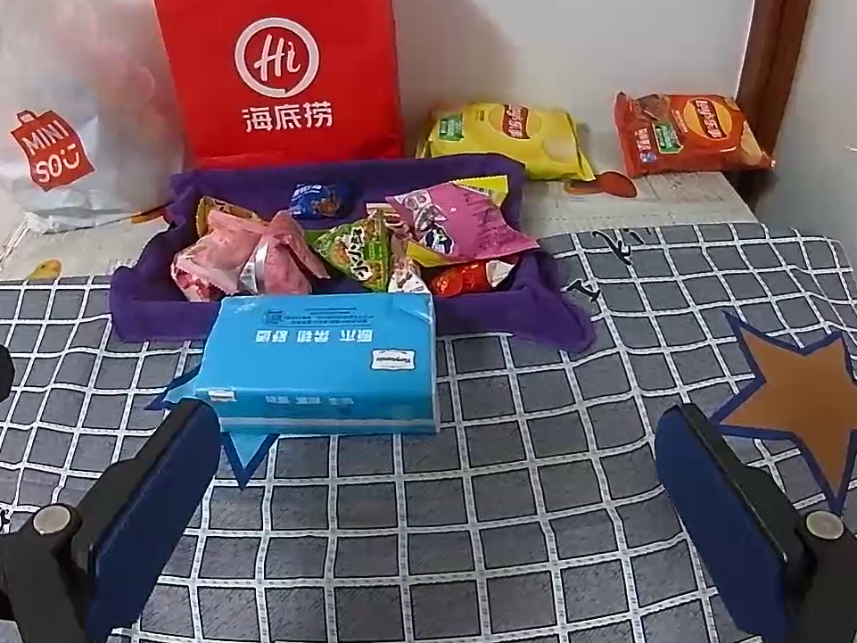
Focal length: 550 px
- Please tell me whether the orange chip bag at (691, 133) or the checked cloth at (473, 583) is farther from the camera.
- the orange chip bag
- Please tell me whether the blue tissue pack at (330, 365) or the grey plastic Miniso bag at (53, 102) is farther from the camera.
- the grey plastic Miniso bag
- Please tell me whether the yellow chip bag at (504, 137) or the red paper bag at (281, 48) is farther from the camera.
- the yellow chip bag
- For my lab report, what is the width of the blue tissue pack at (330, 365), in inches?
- 3.6 inches
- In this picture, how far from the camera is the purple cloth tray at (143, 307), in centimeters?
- 40.0 centimeters
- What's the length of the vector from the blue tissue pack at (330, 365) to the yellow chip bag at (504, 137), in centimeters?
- 34.6 centimeters
